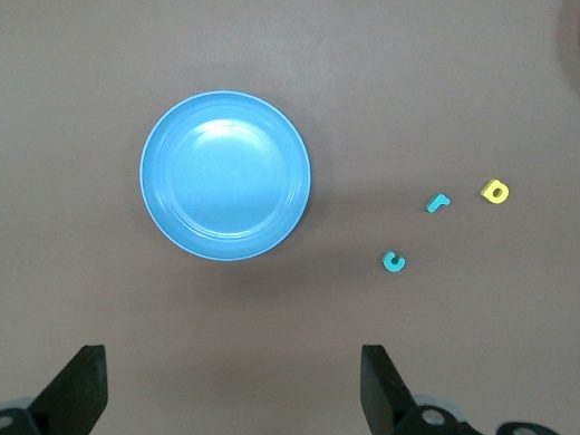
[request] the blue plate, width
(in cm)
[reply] Roughly 19.6 cm.
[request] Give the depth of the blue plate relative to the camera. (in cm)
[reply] Roughly 51.4 cm.
